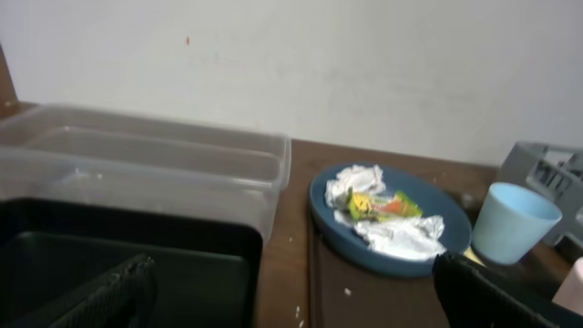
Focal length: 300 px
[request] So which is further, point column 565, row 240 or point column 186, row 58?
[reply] point column 186, row 58
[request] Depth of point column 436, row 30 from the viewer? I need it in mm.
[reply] 535 mm
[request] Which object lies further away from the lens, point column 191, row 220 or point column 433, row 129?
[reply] point column 433, row 129
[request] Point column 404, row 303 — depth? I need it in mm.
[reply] 309 mm
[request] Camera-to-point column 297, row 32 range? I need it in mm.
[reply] 541 mm
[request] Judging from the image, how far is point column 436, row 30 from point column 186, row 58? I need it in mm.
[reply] 470 mm
